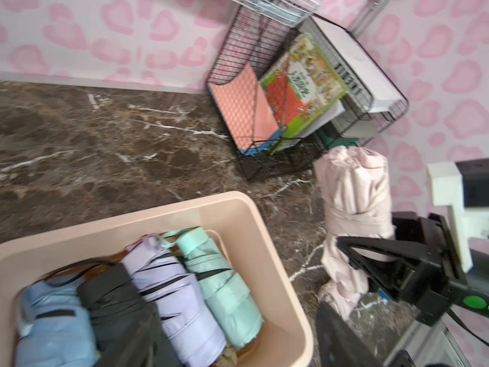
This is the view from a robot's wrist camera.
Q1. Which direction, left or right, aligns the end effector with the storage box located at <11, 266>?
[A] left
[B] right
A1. A

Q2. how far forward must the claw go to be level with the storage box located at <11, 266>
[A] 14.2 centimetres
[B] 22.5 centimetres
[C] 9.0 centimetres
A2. C

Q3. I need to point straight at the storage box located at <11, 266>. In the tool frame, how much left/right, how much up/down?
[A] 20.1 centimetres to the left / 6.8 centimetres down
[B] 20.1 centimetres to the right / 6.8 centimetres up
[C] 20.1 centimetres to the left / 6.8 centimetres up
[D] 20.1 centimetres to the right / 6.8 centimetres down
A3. A

